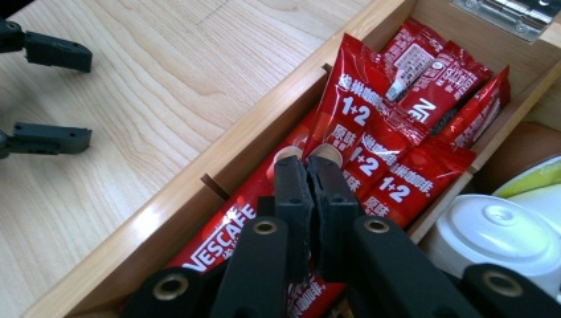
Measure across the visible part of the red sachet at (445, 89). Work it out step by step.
True size ≈ 2.1 cm
Opposite edges: (425, 72), (458, 100)
Size in the image = √((458 - 425)² + (100 - 72)²) = 43 px
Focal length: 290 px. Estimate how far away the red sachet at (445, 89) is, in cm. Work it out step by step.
Distance from the camera = focal length × true size / size in the image = 290 × 2.1 / 43 = 14.2 cm
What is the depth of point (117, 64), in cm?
23.8
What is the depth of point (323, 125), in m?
0.099
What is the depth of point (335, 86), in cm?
11.0
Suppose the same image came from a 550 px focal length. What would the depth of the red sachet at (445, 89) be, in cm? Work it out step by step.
Distance from the camera = focal length × true size / size in the image = 550 × 2.1 / 43 = 26.9 cm
